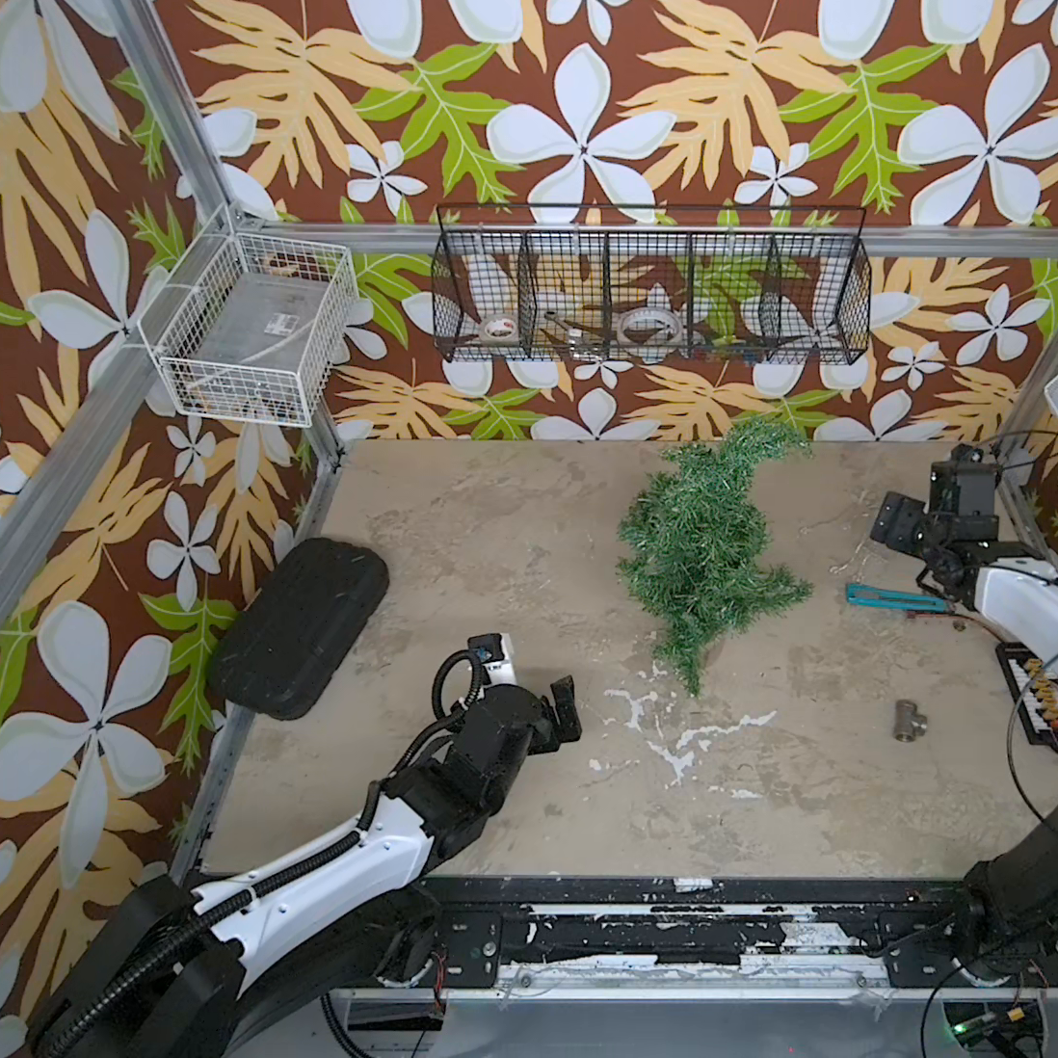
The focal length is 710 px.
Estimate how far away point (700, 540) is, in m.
0.699
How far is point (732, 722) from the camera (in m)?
0.922
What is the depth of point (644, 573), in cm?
80.6
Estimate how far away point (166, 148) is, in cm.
83.5
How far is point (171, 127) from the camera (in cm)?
82.5
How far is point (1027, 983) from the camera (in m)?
0.735
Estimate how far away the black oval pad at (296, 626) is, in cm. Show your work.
Endpoints: (248, 594), (345, 657)
Actual span ≈ 16.4 cm
Span in the image = sqrt((345 - 248)^2 + (657 - 594)^2) = 116 px
Distance = focal length * actual span / span in the image = 710 * 16.4 / 116 = 100.4 cm
